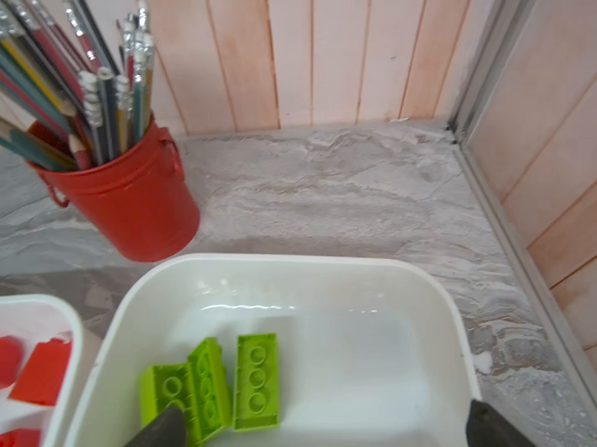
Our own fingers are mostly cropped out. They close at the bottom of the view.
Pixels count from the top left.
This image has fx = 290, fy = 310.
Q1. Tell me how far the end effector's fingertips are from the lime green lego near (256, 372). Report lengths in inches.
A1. 5.6 inches.

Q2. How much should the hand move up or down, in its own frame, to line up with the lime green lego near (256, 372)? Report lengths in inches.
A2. Down: 3.3 inches.

